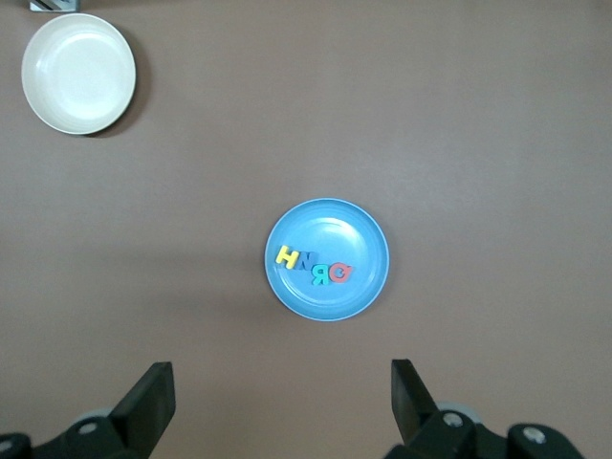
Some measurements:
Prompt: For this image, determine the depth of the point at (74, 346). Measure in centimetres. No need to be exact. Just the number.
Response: 66

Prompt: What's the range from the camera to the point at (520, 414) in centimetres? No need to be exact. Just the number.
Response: 60

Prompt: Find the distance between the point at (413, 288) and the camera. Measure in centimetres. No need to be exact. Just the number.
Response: 61

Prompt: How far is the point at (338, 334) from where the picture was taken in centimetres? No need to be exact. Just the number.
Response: 62

